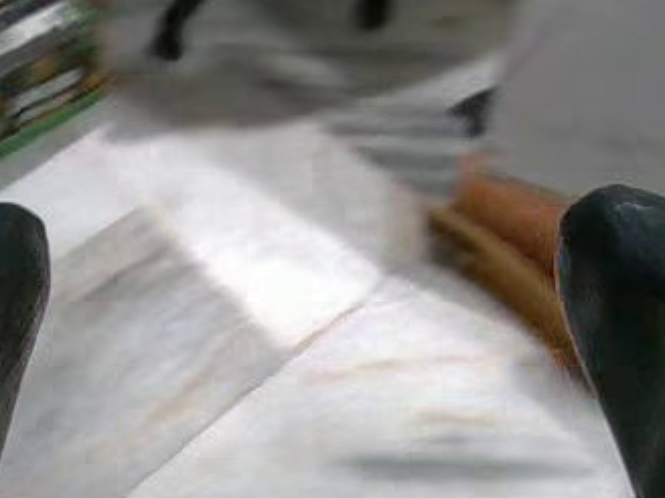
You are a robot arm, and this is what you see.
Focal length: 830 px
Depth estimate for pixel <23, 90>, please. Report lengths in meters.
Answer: It's 1.009 meters away.
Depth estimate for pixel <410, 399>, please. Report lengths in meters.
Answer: It's 0.862 meters away.
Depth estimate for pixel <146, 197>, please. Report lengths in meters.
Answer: It's 1.020 meters away.
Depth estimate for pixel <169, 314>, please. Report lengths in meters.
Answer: It's 0.915 meters away.
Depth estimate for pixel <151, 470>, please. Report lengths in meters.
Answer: It's 0.806 meters away.
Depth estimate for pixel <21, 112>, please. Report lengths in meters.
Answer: It's 1.032 meters away.
